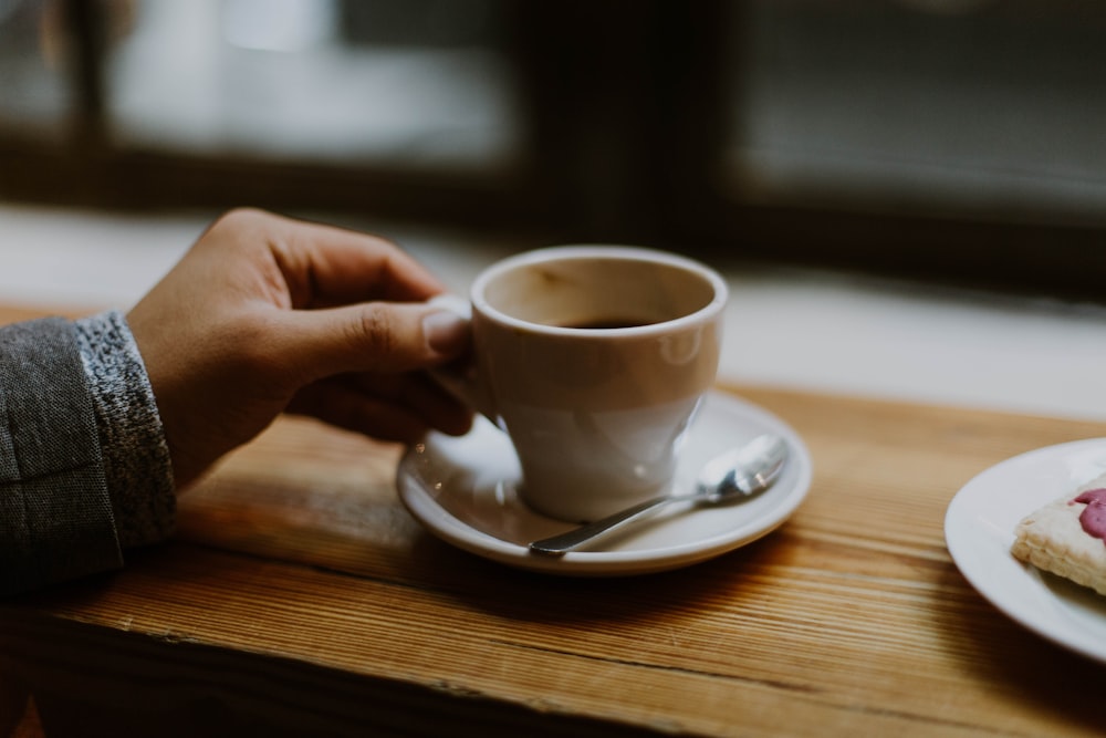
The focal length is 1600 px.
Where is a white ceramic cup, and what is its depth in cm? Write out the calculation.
Position in the image: (593, 367)
Opposite edges: (564, 518), (617, 248)
Apparent size = √((617 - 564)² + (518 - 248)²) = 275 px
Physical size ≈ 9.2 cm
Depth = focal length × physical size / apparent size = 1600 × 9.2 / 275 = 53.5 cm
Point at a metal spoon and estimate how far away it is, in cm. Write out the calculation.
Position in the image: (707, 491)
Opposite edges: (532, 551), (786, 451)
Apparent size = √((786 - 532)² + (551 - 451)²) = 273 px
Physical size ≈ 9.4 cm
Depth = focal length × physical size / apparent size = 1600 × 9.4 / 273 = 55.1 cm
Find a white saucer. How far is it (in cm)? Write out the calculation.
Position in the image: (649, 546)
Opposite edges: (404, 502), (805, 492)
Apparent size = √((805 - 404)² + (502 - 492)²) = 401 px
Physical size ≈ 13.7 cm
Depth = focal length × physical size / apparent size = 1600 × 13.7 / 401 = 54.7 cm
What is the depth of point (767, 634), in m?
0.495
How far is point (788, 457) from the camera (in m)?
0.563
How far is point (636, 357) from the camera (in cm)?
51.0
